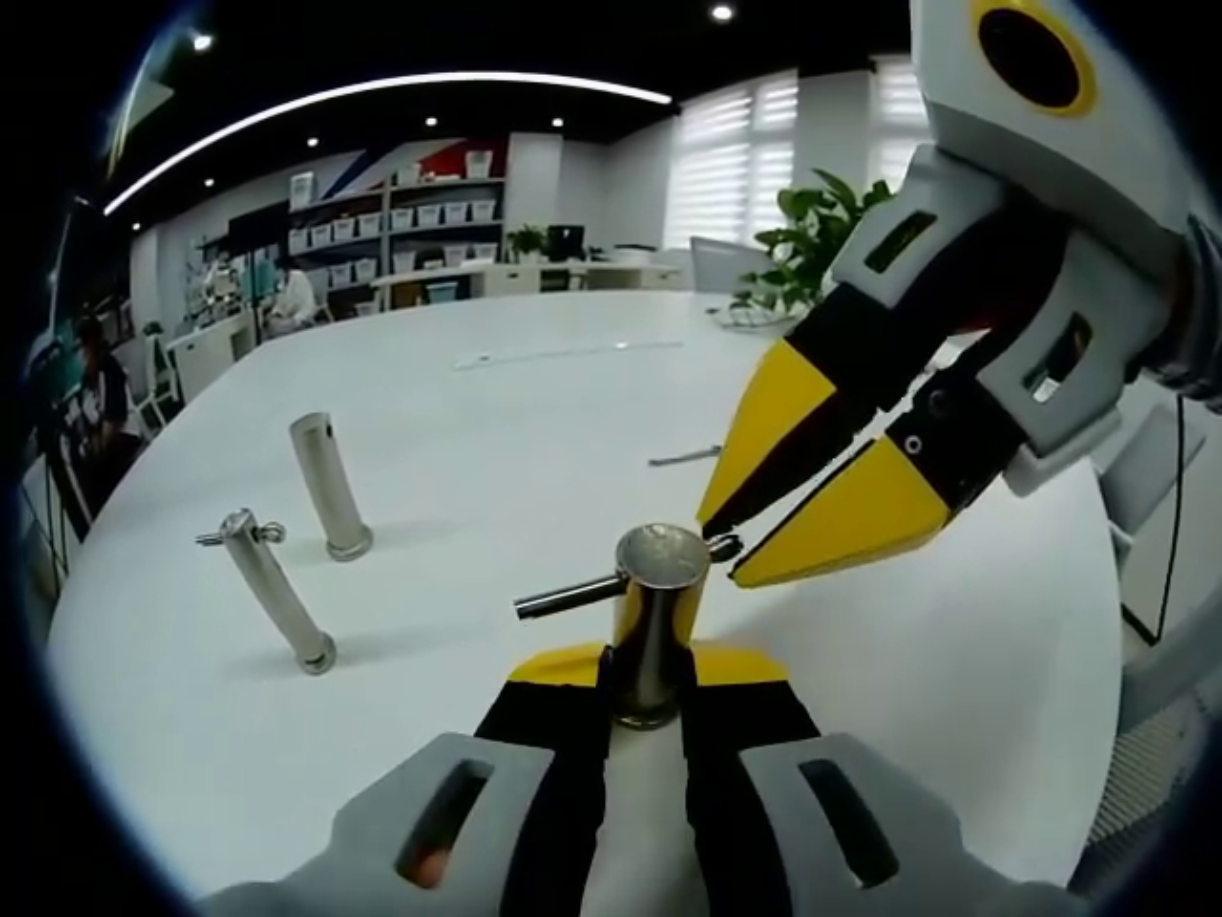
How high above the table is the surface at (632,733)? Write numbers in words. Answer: Zero centimetres
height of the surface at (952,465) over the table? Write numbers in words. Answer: Nine centimetres
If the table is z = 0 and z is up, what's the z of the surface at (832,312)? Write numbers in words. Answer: Eleven centimetres
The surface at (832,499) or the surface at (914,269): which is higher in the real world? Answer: The surface at (914,269)
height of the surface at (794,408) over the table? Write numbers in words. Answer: Nine centimetres
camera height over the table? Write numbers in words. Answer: Twelve centimetres
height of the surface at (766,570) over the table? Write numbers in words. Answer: Six centimetres
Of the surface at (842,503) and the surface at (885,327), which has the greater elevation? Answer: The surface at (885,327)
